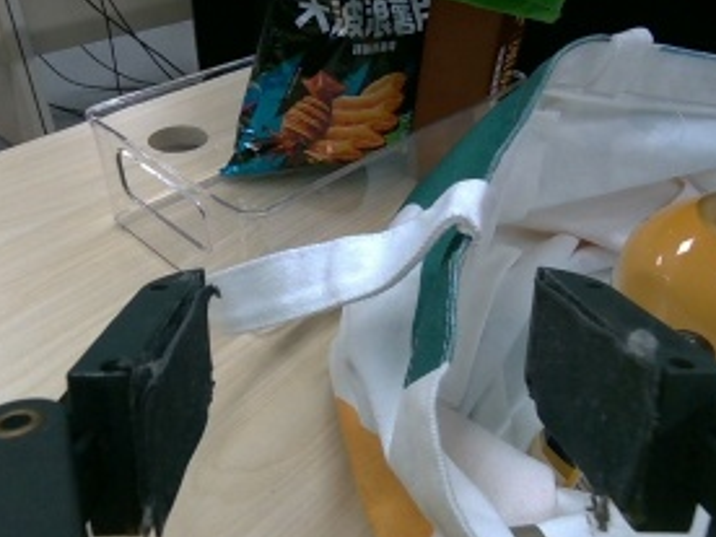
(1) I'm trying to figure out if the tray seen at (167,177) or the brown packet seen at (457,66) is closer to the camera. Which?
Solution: the tray
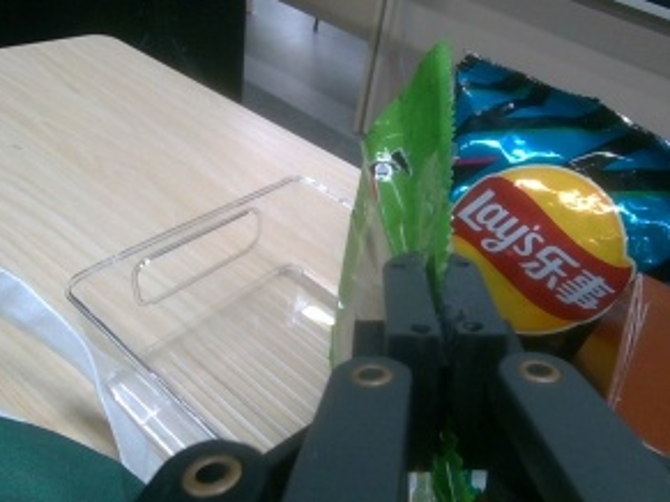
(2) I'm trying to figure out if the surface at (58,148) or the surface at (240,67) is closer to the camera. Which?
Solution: the surface at (58,148)
